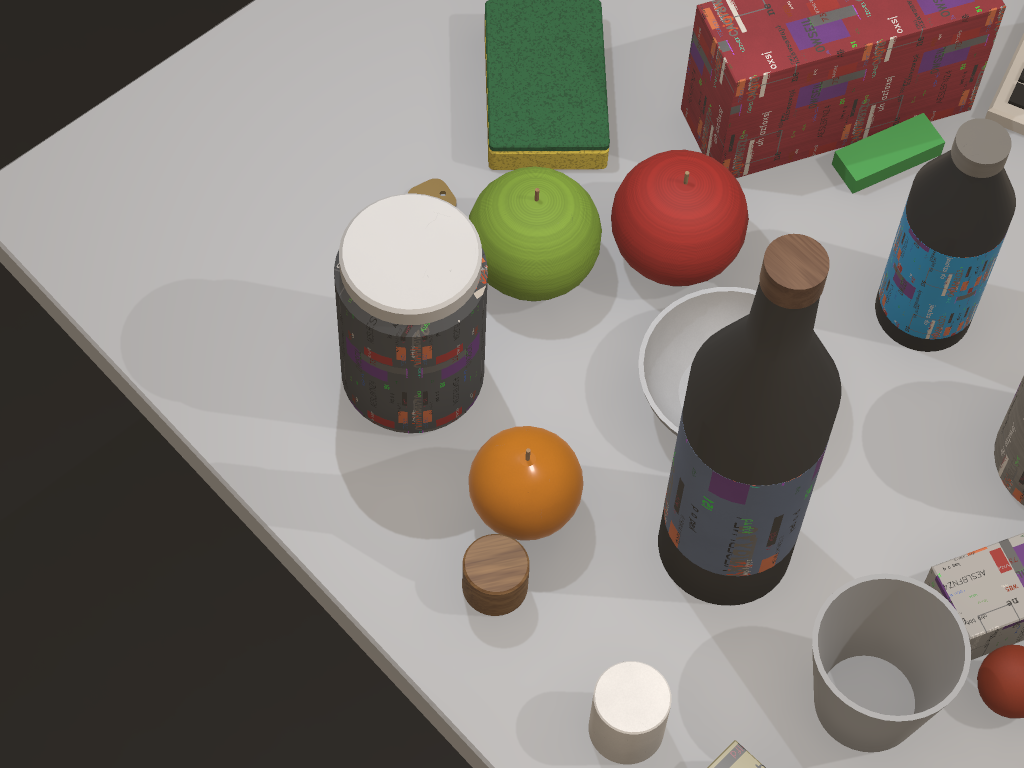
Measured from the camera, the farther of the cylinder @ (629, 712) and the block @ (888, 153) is the block.
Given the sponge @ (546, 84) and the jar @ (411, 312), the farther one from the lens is the sponge.
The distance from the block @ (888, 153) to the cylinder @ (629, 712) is forty-two centimetres.
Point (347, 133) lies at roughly one hundred forty-four centimetres from the camera.
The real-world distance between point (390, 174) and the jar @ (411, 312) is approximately twenty-three centimetres.
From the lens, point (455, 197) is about one hundred forty-two centimetres away.
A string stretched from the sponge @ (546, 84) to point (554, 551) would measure thirty-one centimetres.
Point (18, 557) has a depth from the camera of two hundred eleven centimetres.
